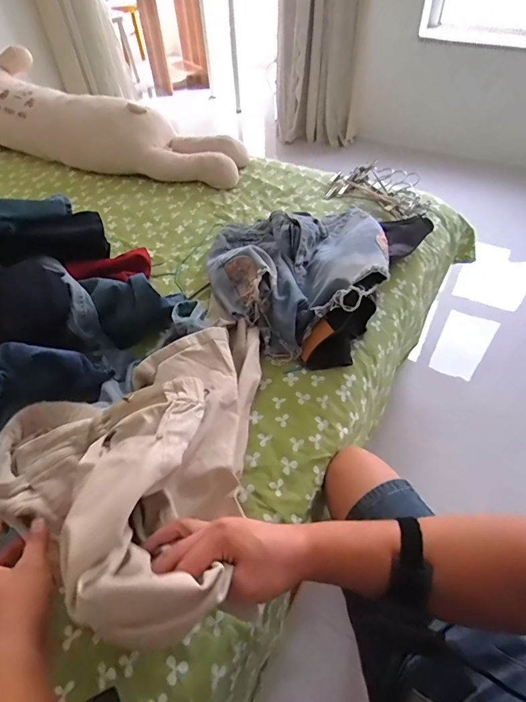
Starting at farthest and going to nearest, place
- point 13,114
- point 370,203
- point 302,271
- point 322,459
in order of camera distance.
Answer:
point 13,114 > point 370,203 > point 302,271 > point 322,459

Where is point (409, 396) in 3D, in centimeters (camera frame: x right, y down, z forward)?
(61.8, 19.1, 178.6)

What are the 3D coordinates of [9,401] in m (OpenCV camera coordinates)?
(-0.432, 0.086, 0.719)

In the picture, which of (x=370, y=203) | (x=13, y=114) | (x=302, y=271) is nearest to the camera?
(x=302, y=271)

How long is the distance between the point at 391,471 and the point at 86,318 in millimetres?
594

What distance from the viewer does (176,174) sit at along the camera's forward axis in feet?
4.208

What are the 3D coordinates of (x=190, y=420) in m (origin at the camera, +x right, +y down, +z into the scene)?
(-0.088, 0.085, 0.512)

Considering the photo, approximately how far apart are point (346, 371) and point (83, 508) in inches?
20.43

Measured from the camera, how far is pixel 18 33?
2088 mm

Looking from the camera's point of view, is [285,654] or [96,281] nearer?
[96,281]

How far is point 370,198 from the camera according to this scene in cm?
117.0

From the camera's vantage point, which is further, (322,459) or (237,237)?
(237,237)

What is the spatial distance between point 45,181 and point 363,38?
6.375 ft

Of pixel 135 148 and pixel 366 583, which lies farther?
pixel 135 148

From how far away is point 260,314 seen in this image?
0.816 meters

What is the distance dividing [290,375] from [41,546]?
0.465m

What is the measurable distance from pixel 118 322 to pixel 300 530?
51.1 cm

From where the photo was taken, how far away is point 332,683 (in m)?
1.527

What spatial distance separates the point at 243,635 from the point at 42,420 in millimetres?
426

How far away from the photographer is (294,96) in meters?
2.544

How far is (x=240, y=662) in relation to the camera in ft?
1.845

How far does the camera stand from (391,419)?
6.076ft

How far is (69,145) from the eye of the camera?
1385 millimetres
